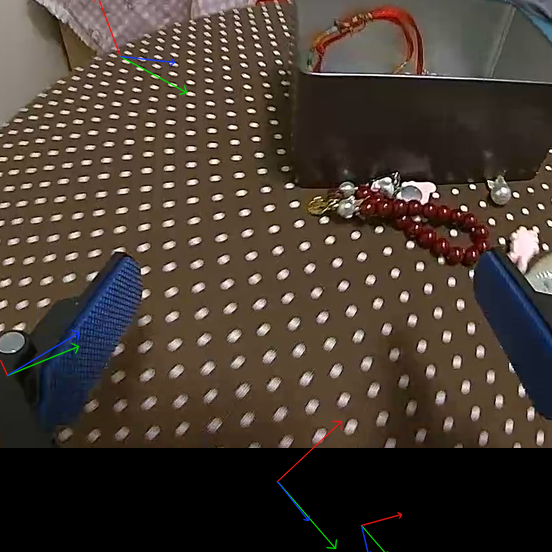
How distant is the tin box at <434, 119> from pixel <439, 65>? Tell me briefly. About 101 millimeters apart.
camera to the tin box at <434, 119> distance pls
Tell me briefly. I'd estimate 174 millimeters.
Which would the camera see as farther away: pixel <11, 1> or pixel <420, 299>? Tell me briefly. Pixel <11, 1>, by depth.
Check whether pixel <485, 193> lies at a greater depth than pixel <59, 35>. nope
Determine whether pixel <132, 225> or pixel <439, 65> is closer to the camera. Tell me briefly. It looks like pixel <132, 225> is nearer.
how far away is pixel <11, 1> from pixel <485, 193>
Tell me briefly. About 962 millimeters apart.
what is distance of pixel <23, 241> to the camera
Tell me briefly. Roughly 180 millimeters from the viewpoint.
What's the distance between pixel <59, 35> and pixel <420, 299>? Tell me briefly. The distance is about 1124 millimeters.
